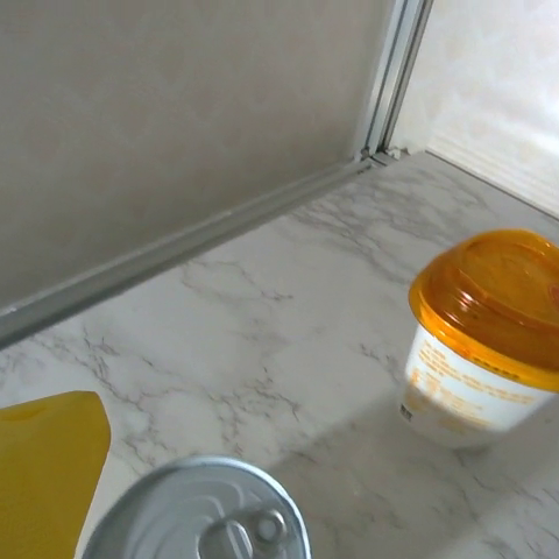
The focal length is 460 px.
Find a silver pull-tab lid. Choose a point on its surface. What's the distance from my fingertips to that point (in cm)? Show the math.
Where the fingertips would meet: at (336, 419), depth ≈ 9.5 cm
Silver pull-tab lid: at (199, 518), depth ≈ 16.1 cm
Forward = object depth − fingertip depth = 16.1 − 9.5 = 6.6 cm
Right of the fingertips ≈ -4.8 cm
Down from the fingertips ≈ 5.6 cm
Distance = √(forward² + right² + down²) = √(6.6² + (-4.8)² + 5.6²) = 9.9 cm
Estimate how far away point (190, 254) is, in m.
0.367
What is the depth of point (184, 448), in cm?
23.9
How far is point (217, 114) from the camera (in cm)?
39.0
